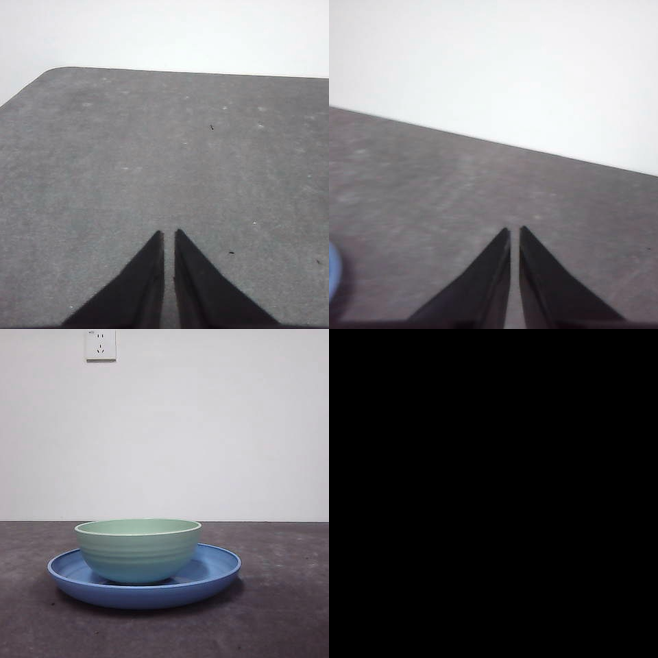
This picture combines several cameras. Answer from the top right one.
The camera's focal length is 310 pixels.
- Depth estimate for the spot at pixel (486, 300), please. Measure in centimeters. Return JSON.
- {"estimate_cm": 7.5}
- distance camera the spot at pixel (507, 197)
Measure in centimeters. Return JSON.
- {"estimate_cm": 58.2}
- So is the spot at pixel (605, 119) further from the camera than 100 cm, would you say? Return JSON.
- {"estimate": false}
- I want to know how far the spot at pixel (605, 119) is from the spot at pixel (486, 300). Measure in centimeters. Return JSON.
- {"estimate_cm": 68.5}
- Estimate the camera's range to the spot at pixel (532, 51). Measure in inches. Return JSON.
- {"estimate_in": 26.7}
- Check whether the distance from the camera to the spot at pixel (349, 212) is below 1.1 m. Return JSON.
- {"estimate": true}
